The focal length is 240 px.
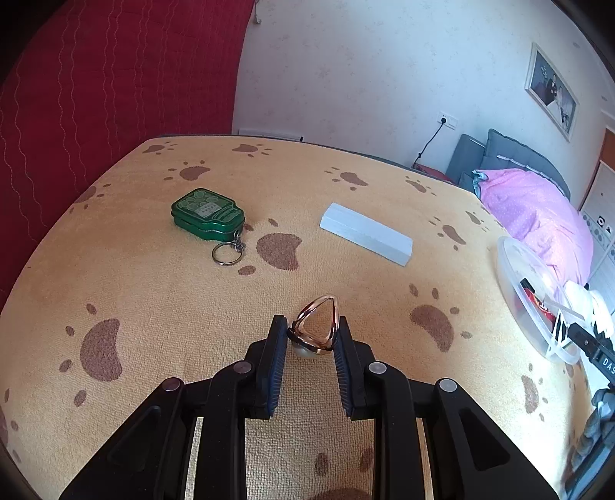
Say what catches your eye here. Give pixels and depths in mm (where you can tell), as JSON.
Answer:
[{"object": "desk", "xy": [154, 308], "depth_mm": 130}, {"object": "red curtain", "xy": [95, 85]}, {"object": "green metal keychain tin", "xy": [208, 214], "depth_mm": 179}, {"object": "white rectangular block", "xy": [366, 233], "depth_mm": 212}]

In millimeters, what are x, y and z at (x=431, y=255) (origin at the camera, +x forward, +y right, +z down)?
(237, 137, -6)

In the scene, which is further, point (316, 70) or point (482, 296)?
point (316, 70)

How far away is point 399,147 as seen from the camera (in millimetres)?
1393

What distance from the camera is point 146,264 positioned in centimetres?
15.3

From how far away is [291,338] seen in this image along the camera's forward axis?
0.116 m

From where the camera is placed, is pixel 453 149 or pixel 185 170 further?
pixel 453 149

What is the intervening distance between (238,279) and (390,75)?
5.168 ft

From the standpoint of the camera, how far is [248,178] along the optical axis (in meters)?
0.270

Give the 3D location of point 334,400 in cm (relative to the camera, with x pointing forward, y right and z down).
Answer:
(11.7, 1.5, 7.8)

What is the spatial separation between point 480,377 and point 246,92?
1566mm

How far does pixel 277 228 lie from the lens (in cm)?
21.3

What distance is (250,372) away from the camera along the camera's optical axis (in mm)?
72

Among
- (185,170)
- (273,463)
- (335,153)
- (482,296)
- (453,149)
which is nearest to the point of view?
(273,463)

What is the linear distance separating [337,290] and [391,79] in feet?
5.086

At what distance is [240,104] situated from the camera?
46.29 inches

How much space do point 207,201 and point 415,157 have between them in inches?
64.81

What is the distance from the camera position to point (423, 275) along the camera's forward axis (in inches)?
8.26
